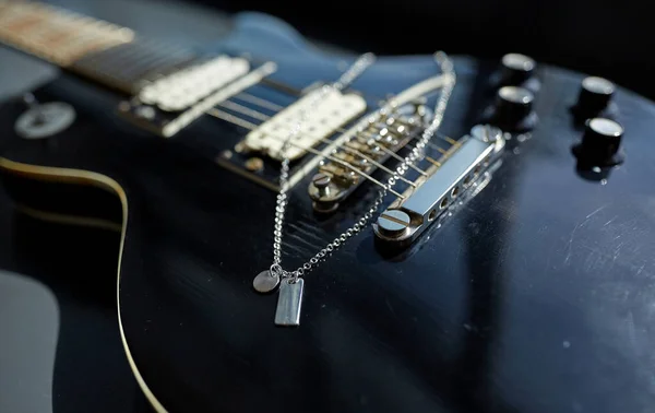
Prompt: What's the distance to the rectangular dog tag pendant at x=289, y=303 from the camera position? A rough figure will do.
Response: 15 inches

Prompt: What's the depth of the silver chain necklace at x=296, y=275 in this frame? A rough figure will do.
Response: 16 inches

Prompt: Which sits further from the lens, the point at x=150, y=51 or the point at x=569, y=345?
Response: the point at x=150, y=51

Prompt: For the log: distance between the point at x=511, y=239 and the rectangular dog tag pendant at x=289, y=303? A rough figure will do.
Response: 4 inches

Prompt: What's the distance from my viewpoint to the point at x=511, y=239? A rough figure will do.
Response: 16 inches

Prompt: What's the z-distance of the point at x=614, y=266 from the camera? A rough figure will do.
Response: 15 inches

